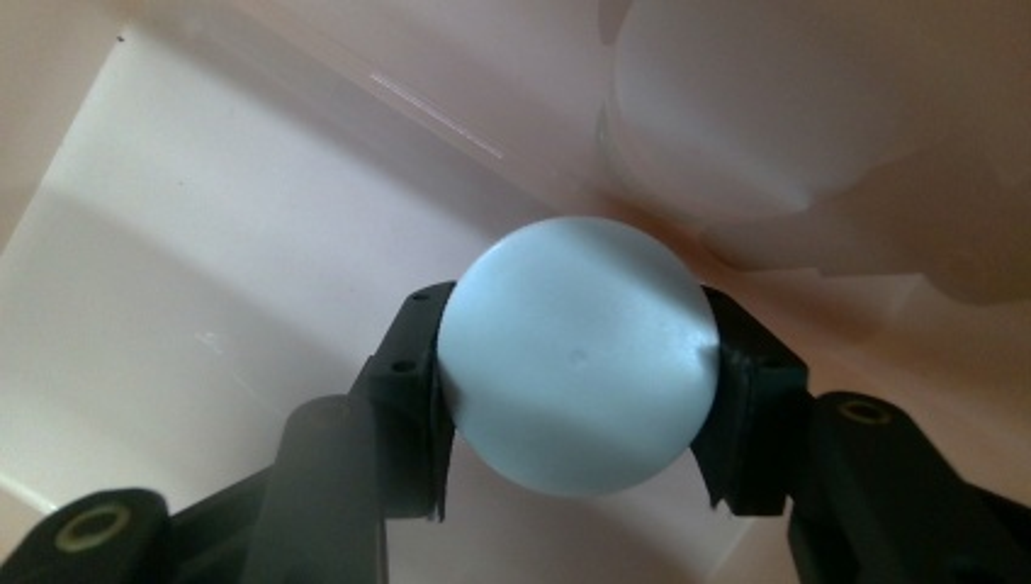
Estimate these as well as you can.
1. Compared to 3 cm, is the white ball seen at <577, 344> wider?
yep
